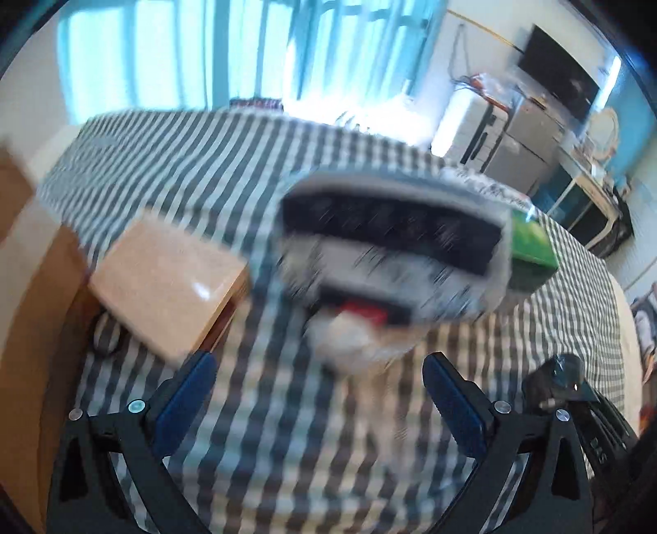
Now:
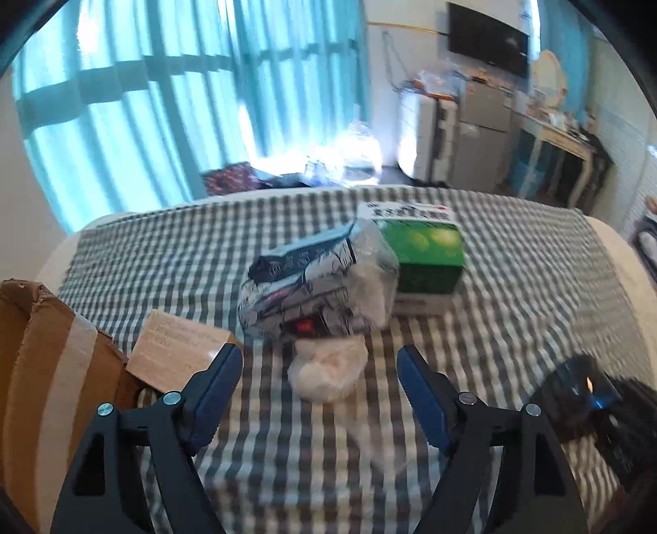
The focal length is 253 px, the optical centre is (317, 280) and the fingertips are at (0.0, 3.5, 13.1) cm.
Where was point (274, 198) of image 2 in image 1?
[325, 127]
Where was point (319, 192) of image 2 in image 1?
[378, 137]
